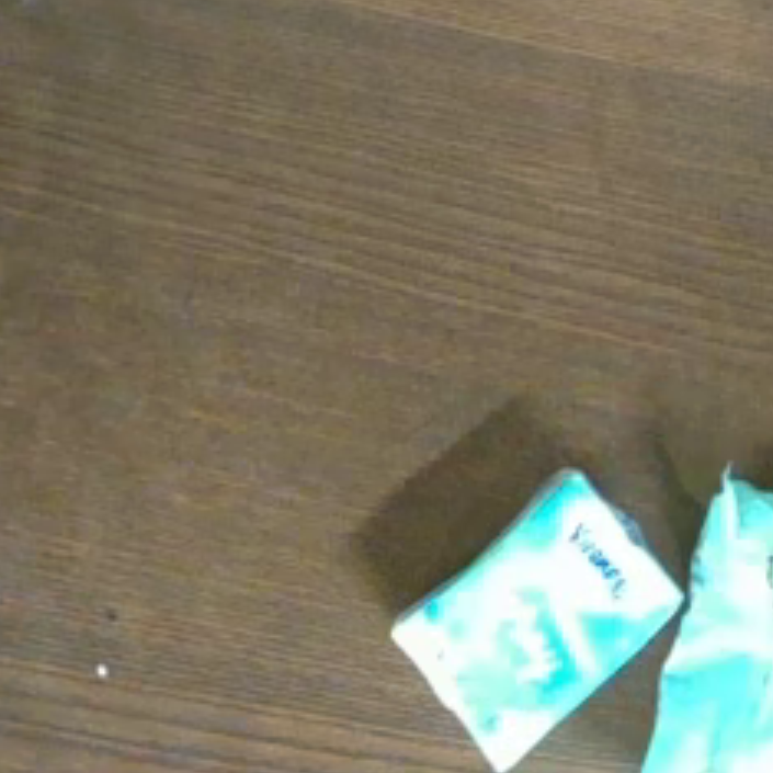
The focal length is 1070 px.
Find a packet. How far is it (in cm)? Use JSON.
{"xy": [534, 626], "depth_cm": 31.6}
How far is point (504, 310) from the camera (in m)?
0.38
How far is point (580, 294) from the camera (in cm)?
37.9
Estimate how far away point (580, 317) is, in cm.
37.6
